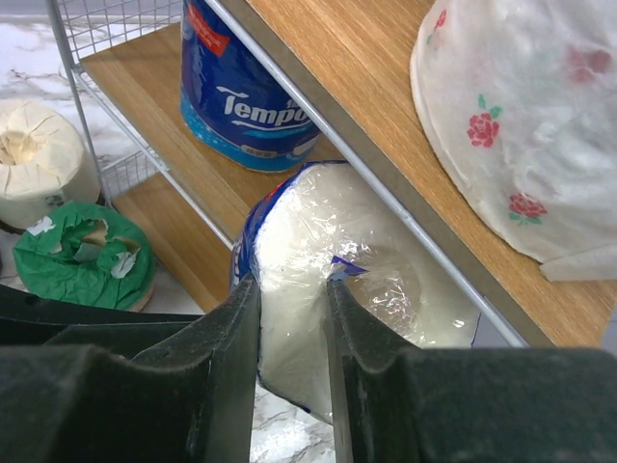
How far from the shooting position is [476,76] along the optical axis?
97 mm

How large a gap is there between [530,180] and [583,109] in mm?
21

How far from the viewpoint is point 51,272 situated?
13.01 inches

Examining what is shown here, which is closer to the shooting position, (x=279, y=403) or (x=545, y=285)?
(x=545, y=285)

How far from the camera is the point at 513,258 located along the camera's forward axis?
0.114 m

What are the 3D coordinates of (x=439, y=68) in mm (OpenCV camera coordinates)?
(37, -48, 109)

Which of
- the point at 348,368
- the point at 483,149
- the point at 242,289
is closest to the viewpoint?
the point at 348,368

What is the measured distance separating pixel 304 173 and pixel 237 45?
86 mm

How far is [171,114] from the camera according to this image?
0.899 feet

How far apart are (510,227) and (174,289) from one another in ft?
1.427

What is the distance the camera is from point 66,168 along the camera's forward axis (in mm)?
366

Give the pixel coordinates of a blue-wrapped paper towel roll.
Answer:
[385, 280]

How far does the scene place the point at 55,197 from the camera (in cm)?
36.8

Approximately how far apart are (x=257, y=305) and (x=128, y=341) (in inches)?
2.84

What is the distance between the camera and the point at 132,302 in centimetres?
35.2

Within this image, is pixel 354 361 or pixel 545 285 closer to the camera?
pixel 354 361

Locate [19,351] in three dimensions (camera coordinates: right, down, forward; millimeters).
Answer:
(-27, 11, 35)

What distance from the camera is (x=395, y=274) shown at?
14.5 cm
